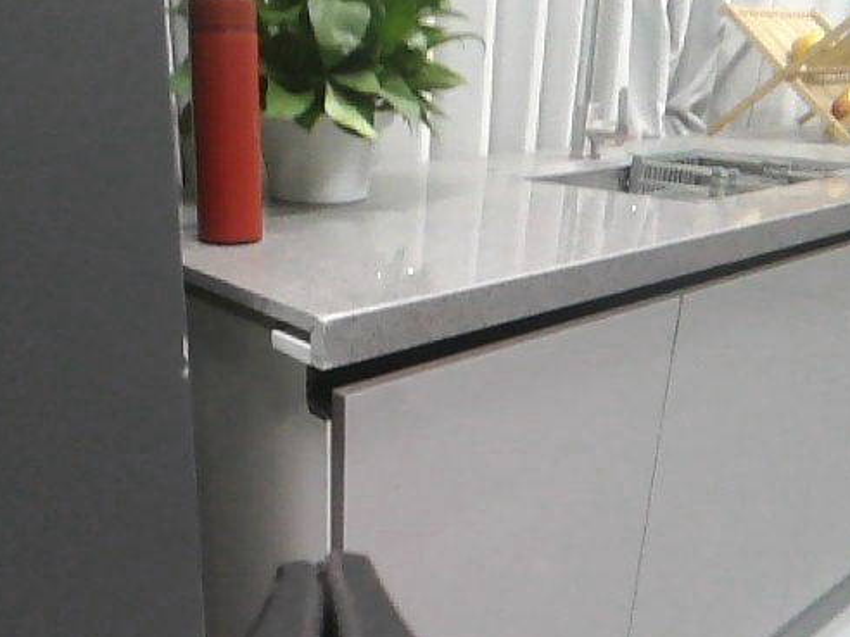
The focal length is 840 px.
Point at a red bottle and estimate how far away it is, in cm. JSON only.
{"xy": [225, 118], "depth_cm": 81.0}
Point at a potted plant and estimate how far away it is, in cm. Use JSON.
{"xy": [329, 81], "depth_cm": 97.7}
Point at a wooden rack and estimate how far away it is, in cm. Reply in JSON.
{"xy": [811, 63], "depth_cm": 184.3}
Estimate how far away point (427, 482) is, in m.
0.769
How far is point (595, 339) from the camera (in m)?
0.862
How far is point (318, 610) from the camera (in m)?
0.096
